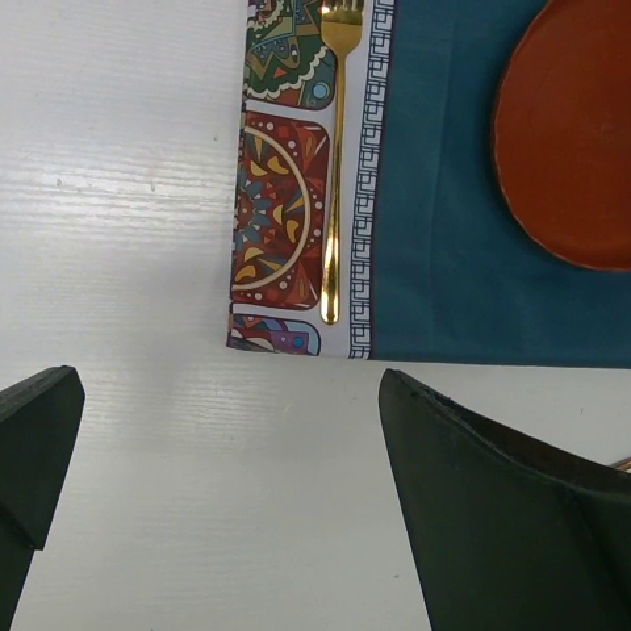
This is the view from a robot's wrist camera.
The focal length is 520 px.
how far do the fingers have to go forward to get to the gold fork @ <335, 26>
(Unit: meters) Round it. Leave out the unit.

0.23

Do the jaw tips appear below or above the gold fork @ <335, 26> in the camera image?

Below.

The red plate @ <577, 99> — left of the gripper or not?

No.

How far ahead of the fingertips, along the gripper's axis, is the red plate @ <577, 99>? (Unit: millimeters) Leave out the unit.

218

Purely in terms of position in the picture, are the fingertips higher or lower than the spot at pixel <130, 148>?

Lower.

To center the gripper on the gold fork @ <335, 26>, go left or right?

right

